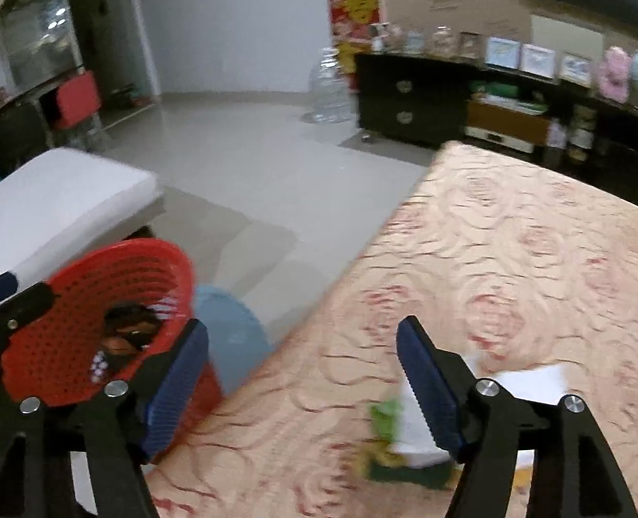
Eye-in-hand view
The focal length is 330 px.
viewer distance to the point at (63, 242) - 16 inches
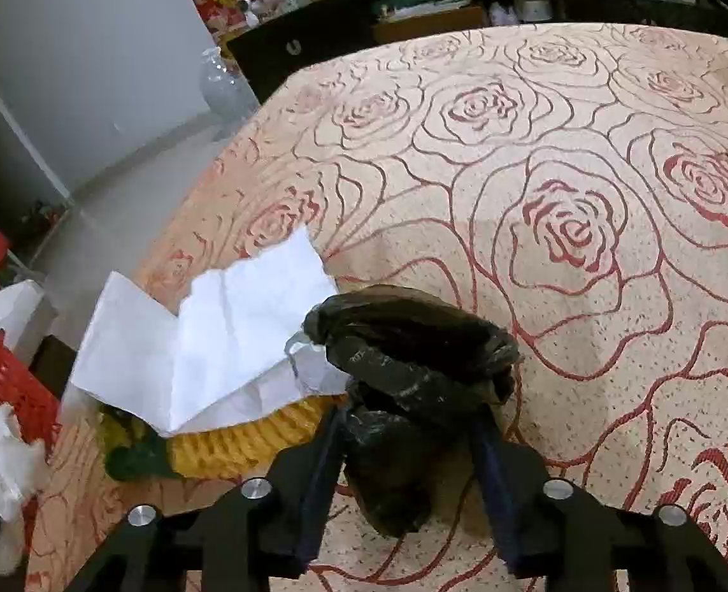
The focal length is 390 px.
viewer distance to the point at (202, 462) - 5 inches
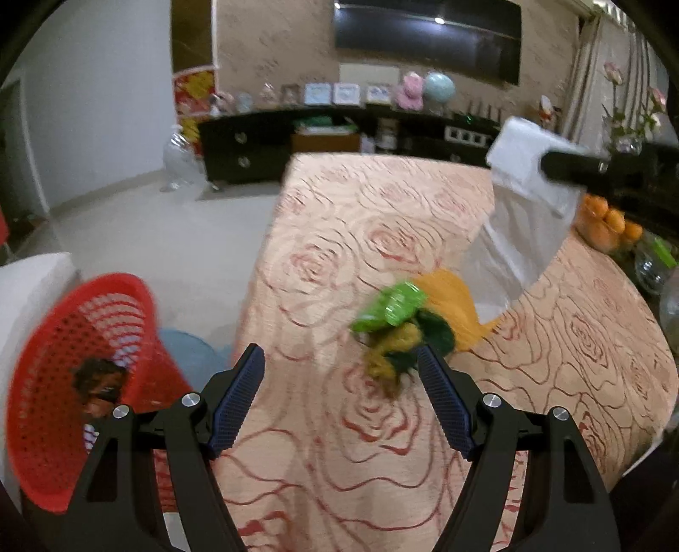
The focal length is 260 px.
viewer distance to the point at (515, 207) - 5 inches
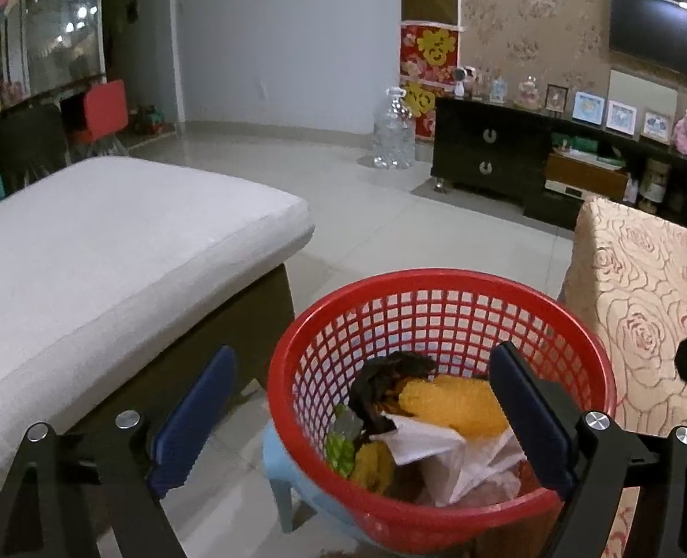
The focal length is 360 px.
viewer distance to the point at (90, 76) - 73 inches
